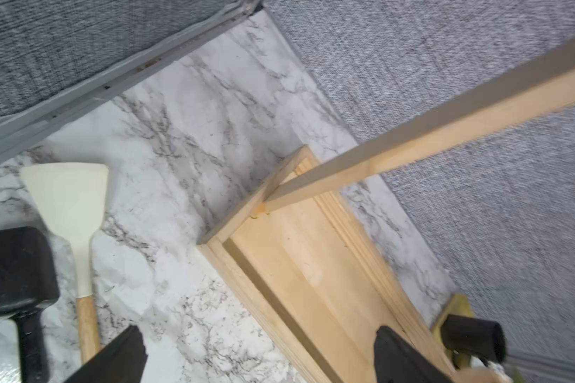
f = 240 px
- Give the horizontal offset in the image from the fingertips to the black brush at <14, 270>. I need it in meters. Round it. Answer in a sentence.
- To line the gripper up with the black brush at <14, 270>, it needs to move 0.22 meters to the left.
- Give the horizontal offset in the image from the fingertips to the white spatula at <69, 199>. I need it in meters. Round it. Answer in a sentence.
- To line the gripper up with the white spatula at <69, 199>, it needs to move 0.19 meters to the left.
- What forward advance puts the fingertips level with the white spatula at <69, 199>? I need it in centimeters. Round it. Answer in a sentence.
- The forward distance from the fingertips along the gripper's axis to the white spatula at <69, 199> is 16 centimeters.
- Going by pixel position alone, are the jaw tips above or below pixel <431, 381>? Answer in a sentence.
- The jaw tips appear above pixel <431, 381> in the 2D image.
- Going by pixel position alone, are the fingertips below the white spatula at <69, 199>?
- Yes.
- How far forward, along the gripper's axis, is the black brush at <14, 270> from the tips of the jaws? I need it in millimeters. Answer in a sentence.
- Projected onto the approach axis, the distance from the fingertips to the black brush at <14, 270> comes to 105 millimeters.
